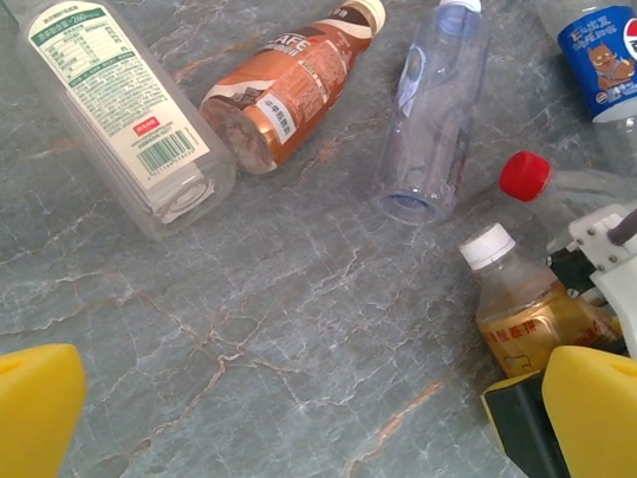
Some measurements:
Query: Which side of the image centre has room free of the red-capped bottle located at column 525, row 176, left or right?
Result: left
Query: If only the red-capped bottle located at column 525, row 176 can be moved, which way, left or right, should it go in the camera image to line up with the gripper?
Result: left
